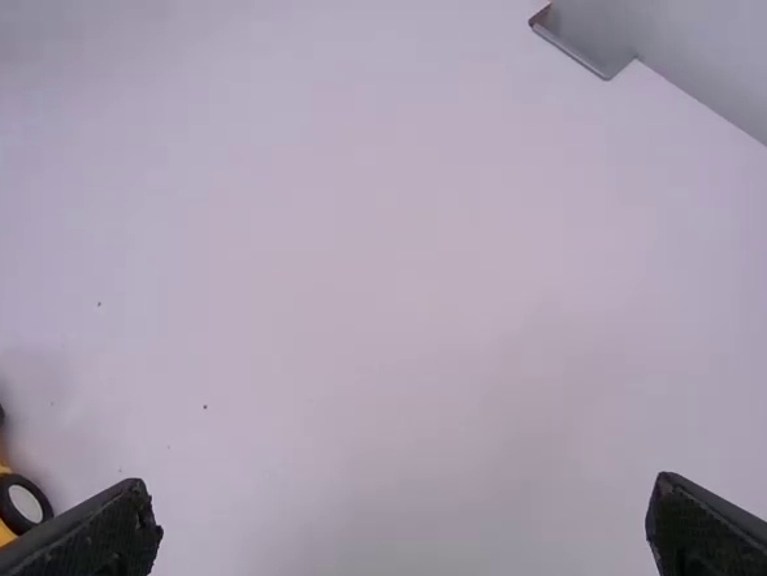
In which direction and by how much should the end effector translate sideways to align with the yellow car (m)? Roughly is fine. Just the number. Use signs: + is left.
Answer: 0.14
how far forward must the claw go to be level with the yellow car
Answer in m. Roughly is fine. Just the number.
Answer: 0.06
